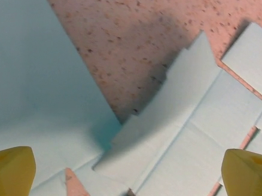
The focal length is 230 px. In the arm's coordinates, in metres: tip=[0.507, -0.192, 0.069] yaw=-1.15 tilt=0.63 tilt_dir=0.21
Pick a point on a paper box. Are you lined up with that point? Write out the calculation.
Paper box: at (202, 134)
Going straight down, the gripper lands at: (118, 143)
Error right in the picture ~ 0.057 m
Error up in the picture ~ 0.003 m
Picture right, in the arm's axes = (cos(yaw), sin(yaw)) = (cos(-1.15), sin(-1.15)) = (0.408, -0.913)
Picture up, in the arm's axes = (-sin(yaw), cos(yaw)) = (0.913, 0.408)
Move = error right * picture right + error up * picture up = 0.057 * (0.408, -0.913) + 0.003 * (0.913, 0.408) = (0.026, -0.051) m
Target = tip + move = (0.507, -0.192) + (0.026, -0.051) = (0.533, -0.243) m
Distance to move = sqrt(0.026**2 + (-0.051)**2) = 0.057 m
Lined up (within 0.02 m)? 0.057 >= 0.02, so no
